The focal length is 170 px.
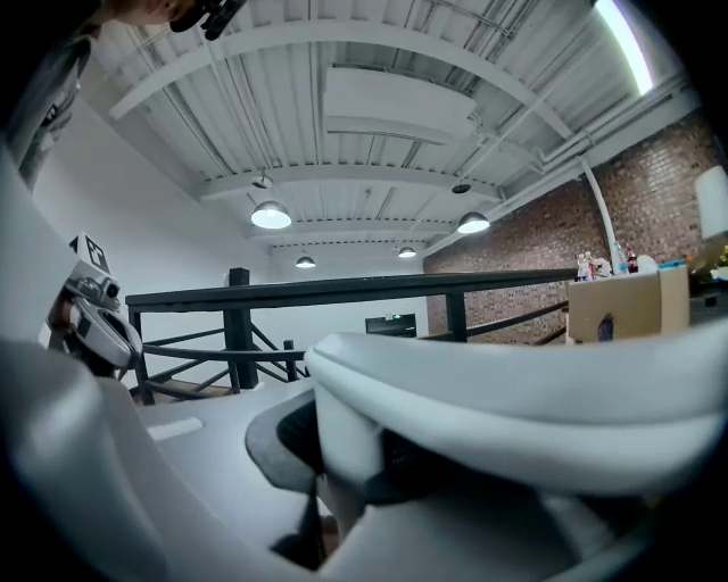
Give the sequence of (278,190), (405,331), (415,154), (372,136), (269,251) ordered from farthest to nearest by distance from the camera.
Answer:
1. (405,331)
2. (269,251)
3. (278,190)
4. (415,154)
5. (372,136)

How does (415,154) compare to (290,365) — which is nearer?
(415,154)

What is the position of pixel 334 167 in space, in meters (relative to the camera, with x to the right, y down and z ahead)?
(-0.385, -1.846, 2.340)

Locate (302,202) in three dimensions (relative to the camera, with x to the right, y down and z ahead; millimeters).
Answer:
(-1225, -1775, 3330)

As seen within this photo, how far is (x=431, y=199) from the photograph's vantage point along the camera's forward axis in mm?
3476

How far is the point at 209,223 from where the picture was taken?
2.451 m

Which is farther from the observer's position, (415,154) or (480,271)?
(480,271)

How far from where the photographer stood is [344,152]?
213.2cm

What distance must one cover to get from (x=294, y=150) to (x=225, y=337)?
2488mm

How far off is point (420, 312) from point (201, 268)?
21.468 ft

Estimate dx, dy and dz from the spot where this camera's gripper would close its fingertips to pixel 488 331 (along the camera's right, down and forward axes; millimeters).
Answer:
(549, 136, 507)

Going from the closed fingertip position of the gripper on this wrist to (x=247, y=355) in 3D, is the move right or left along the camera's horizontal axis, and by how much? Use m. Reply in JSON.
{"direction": "left", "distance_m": 0.365}

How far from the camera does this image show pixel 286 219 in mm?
2052

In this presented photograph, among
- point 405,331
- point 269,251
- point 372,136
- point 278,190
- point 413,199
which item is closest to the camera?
point 372,136

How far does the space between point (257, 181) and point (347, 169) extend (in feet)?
4.370

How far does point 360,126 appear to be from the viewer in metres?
1.421

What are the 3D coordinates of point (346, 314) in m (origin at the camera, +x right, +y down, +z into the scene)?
(-0.464, 0.949, 5.799)

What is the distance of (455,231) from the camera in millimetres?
4710

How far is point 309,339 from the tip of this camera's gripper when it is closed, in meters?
5.944

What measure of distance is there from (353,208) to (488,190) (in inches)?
116.82

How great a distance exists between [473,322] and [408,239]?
361.4 centimetres

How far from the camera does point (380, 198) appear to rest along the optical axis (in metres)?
3.435

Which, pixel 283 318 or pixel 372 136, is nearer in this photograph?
pixel 372 136

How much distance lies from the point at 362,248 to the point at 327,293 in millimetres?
5776

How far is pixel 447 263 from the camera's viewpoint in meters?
5.090

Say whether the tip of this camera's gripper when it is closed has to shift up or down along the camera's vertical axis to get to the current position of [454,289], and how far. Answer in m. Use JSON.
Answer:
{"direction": "up", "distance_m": 0.043}

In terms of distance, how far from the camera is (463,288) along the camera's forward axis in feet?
1.972
